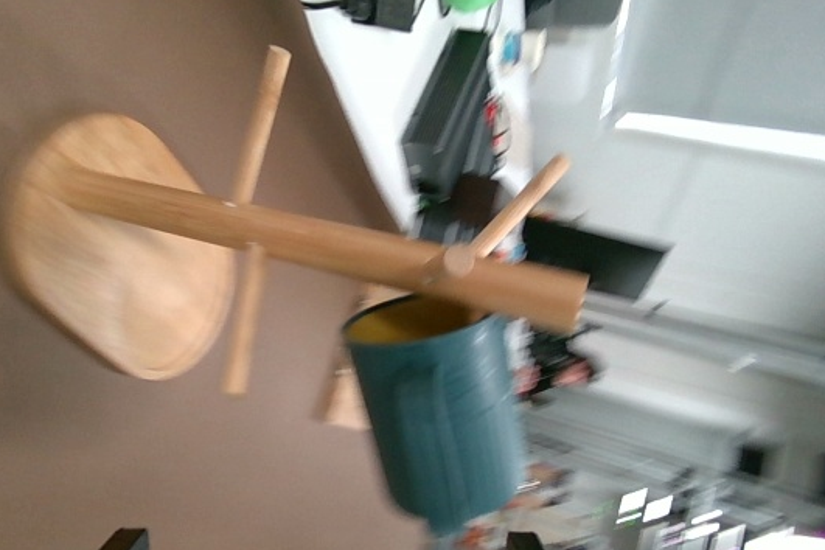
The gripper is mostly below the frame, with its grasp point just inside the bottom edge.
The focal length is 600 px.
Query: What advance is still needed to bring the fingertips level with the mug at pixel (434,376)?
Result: 9.9 centimetres
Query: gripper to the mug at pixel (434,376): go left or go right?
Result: right
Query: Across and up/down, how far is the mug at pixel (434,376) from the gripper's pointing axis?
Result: 3.8 centimetres right; 2.7 centimetres up
